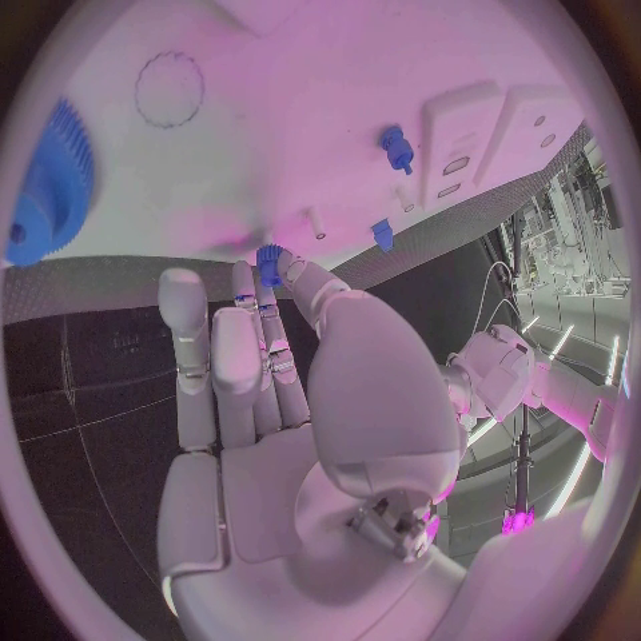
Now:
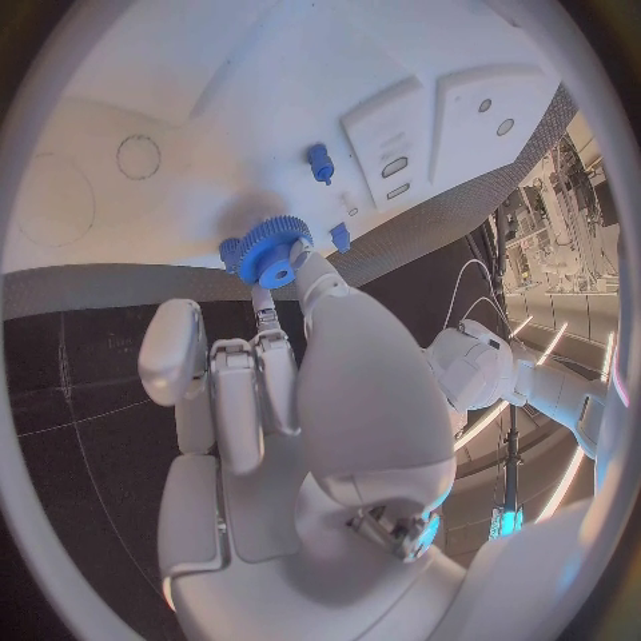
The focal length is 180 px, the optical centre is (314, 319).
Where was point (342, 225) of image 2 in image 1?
[385, 221]
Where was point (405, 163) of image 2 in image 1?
[465, 163]
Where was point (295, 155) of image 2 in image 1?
[367, 135]
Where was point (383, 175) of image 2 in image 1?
[444, 172]
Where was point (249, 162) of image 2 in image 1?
[316, 131]
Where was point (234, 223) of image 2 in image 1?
[277, 211]
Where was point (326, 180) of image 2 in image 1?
[405, 168]
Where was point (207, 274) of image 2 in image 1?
[231, 271]
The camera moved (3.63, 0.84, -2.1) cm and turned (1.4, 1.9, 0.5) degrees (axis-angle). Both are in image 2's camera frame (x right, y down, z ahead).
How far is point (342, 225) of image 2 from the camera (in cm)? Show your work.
In image 1: (385, 221)
Lens distortion: too large to triangulate
Depth ~ 19.6 cm
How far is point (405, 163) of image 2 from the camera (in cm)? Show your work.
In image 1: (465, 163)
Lens distortion: too large to triangulate
Depth ~ 11.4 cm
